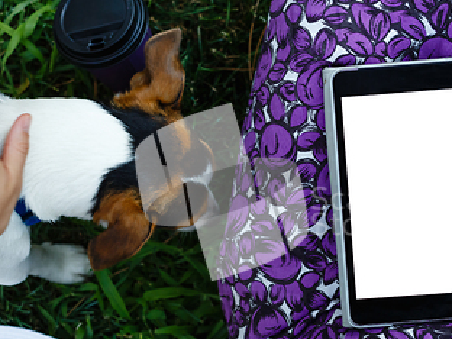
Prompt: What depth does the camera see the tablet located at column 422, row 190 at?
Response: Approximately 44.9 cm

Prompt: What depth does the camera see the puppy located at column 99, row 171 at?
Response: Approximately 46.3 cm

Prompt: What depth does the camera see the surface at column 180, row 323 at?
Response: Approximately 65.5 cm

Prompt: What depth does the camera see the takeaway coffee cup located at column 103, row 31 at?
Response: Approximately 55.0 cm

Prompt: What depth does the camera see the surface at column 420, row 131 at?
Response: Approximately 44.3 cm

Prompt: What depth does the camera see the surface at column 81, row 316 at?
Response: Approximately 65.4 cm

